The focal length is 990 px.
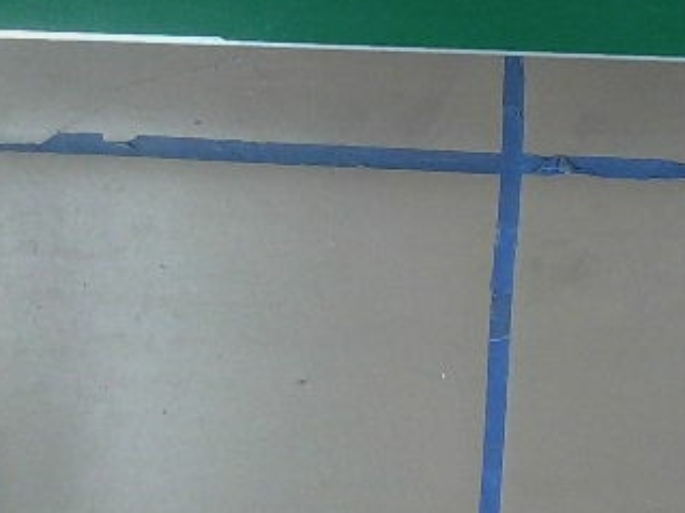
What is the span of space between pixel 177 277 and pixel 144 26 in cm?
13.4

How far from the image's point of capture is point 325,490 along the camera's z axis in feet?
1.608

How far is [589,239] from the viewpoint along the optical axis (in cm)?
45.8

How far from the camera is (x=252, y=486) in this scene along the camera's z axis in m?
0.493

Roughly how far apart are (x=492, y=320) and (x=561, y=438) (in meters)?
0.067

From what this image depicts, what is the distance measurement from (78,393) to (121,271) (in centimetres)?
6.3

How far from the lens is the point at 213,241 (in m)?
0.474

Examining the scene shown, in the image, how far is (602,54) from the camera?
37.3 cm

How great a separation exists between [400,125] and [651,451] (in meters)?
0.199

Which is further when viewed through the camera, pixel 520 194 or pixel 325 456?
pixel 325 456

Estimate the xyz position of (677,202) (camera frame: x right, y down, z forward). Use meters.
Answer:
(0.157, -0.025, 0.452)

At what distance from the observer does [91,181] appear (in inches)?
18.64

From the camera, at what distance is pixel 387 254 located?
46.8 centimetres

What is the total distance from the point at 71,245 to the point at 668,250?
280 mm

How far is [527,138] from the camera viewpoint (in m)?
0.453

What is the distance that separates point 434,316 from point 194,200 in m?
0.125

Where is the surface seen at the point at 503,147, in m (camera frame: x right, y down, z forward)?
(0.075, -0.051, 0.454)

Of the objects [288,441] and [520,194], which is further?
[288,441]

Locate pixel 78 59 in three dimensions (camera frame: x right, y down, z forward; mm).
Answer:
(-120, -90, 464)

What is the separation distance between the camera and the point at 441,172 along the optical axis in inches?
18.08
